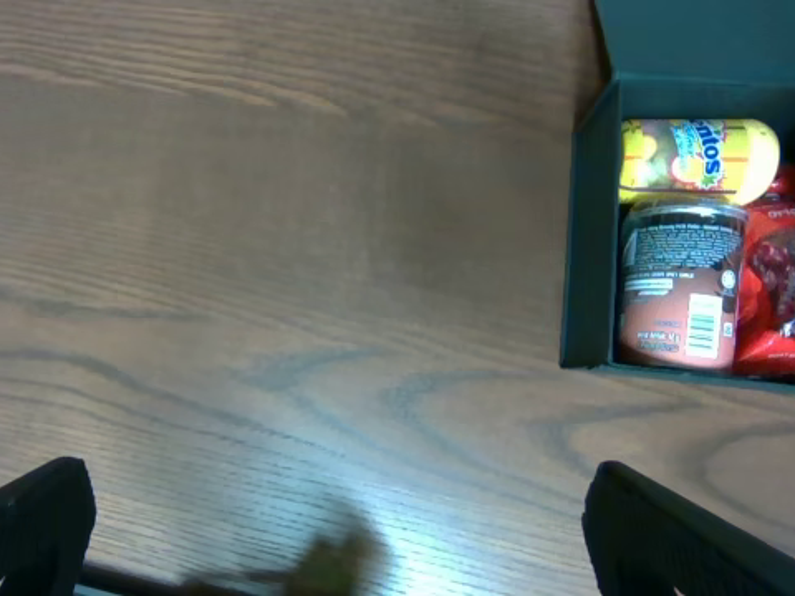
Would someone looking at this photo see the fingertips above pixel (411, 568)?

Yes.

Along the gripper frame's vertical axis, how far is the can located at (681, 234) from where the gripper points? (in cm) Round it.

Shift 4 cm down.

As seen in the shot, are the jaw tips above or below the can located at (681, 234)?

In the shot, the jaw tips are below the can located at (681, 234).

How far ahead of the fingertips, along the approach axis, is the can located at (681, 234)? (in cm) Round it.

Still 24 cm.

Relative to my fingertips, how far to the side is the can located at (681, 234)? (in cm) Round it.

Best guess: 21 cm to the right.

